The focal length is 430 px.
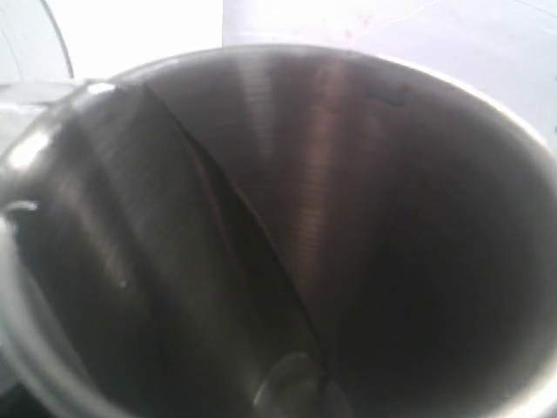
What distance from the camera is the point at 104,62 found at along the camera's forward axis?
1.234 feet

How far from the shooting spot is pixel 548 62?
1.688 ft

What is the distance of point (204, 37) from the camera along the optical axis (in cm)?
59.5

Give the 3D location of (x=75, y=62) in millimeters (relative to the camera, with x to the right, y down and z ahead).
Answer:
(-160, -101, 342)

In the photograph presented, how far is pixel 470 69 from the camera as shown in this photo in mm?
553

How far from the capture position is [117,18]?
16.09 inches

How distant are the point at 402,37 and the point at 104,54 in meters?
0.399

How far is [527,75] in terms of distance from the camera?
0.522 meters

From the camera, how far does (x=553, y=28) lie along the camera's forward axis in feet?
1.704

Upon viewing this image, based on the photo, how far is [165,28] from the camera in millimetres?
494

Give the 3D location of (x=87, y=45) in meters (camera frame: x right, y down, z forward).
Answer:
(-0.159, -0.120, 0.361)

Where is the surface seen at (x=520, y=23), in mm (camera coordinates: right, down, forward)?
(303, -207, 538)

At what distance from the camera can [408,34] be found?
1.947 ft
